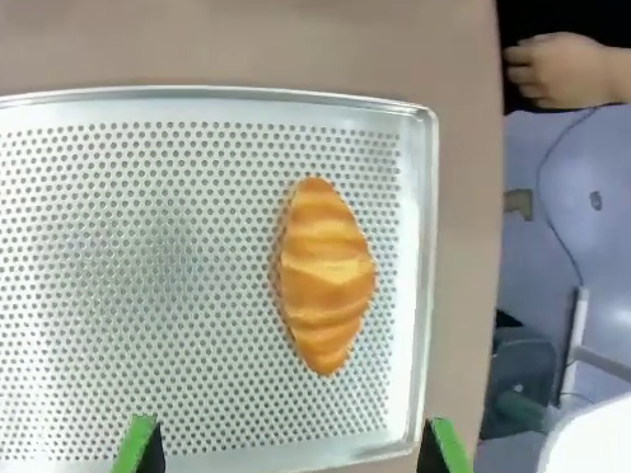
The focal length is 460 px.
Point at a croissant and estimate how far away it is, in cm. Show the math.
Pixel: (326, 272)
Edges: (324, 179), (324, 375)
Size in the image = 375 - 179 = 196 px
Physical size ≈ 14.3 cm
Depth = focal length × physical size / size in the image = 460 × 14.3 / 196 = 33.6 cm
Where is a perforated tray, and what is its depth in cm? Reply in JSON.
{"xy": [73, 237], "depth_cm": 30.3}
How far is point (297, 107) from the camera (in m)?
0.326
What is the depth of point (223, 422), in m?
0.360
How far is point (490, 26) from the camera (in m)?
0.355
